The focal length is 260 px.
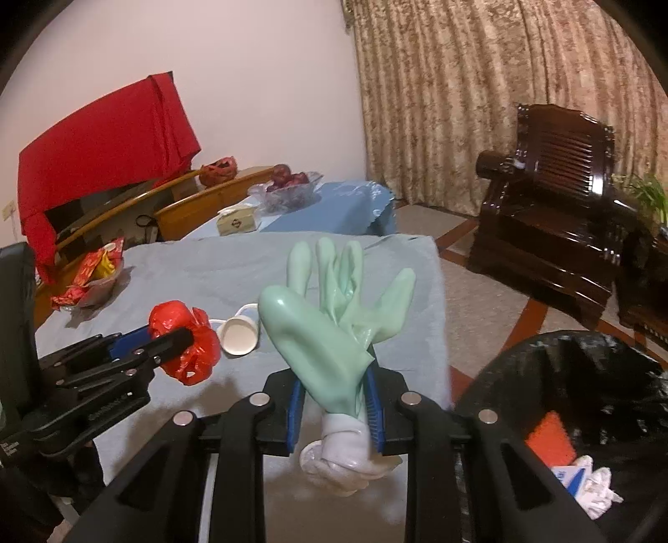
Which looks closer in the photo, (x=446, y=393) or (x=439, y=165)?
(x=446, y=393)

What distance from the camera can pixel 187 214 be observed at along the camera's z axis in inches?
47.56

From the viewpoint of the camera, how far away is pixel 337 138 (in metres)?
2.135

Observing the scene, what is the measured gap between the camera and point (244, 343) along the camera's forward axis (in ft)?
1.002

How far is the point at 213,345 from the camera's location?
16.7 cm

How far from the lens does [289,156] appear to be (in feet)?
6.265

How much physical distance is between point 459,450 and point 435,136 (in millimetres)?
2298

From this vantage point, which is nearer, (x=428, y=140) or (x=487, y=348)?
(x=487, y=348)

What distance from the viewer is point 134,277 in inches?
23.14

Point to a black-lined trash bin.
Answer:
(584,376)

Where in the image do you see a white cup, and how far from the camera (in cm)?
[239, 334], 30.1 cm

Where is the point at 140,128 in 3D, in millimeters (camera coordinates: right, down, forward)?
(-1062, -855, 901)

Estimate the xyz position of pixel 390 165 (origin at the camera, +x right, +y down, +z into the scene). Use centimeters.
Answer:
(55.0, -115.4, 225.4)

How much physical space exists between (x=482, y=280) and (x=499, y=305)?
213mm

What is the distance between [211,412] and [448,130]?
89.11 inches

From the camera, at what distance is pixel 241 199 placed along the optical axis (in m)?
1.408

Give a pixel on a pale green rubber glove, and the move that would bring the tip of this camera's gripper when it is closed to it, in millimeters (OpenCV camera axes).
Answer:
(330, 326), offset (-3, -21, -33)

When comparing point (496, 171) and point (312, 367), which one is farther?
point (496, 171)

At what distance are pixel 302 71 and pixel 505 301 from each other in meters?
2.257

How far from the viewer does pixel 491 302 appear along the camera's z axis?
1023mm
